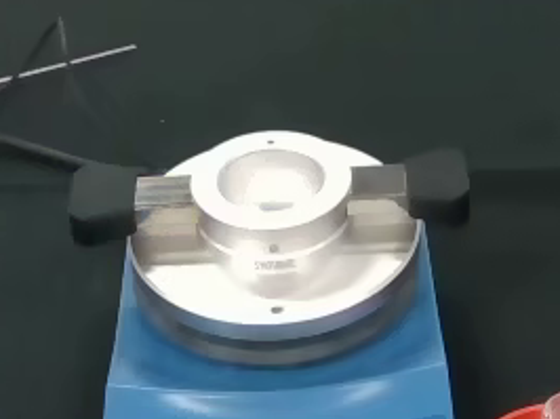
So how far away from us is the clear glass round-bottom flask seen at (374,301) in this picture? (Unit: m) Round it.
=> I'd need a view that shows the clear glass round-bottom flask, and this one doesn't.
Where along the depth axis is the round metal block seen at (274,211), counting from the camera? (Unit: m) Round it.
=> 0.60 meters.
